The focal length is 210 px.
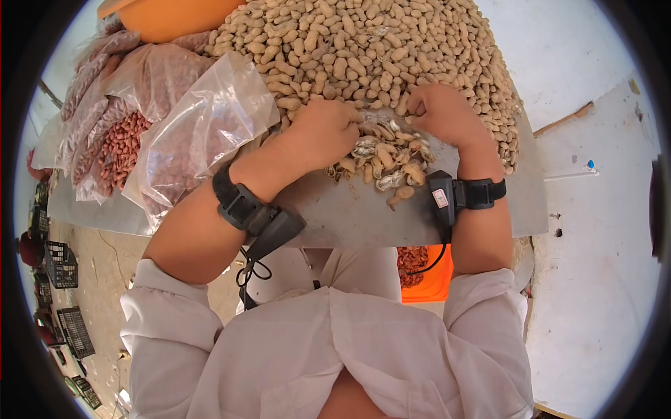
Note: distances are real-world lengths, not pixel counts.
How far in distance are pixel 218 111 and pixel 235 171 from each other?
64mm

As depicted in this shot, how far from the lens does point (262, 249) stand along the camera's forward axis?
21.8cm

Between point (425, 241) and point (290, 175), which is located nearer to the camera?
point (290, 175)

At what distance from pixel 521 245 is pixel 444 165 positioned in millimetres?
1728

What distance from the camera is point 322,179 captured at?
0.895 ft

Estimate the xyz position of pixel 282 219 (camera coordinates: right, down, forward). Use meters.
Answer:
(-0.058, 0.011, 0.210)

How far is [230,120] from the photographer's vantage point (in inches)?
6.99

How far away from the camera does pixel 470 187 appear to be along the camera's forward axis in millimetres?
219

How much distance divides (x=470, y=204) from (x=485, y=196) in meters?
0.02

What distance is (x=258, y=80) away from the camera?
227 mm

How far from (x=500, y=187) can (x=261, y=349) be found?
0.32 metres

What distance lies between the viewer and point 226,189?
0.577 ft

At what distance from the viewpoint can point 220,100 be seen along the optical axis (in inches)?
6.31

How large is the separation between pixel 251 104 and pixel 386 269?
49.3 centimetres

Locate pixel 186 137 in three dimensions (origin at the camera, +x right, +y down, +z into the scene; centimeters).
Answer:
(-16.8, -7.9, 18.2)

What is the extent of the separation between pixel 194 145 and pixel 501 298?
40.6 cm

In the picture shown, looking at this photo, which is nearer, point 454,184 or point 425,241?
point 454,184

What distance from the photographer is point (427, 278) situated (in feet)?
3.31

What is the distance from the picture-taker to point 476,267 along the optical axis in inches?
9.35

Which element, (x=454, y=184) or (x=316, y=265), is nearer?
(x=454, y=184)

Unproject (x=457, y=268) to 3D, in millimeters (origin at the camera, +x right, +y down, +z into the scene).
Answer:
(174, 88, 273)

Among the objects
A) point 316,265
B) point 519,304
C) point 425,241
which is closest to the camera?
point 519,304

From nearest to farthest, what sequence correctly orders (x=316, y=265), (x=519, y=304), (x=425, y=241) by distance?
(x=519, y=304), (x=425, y=241), (x=316, y=265)
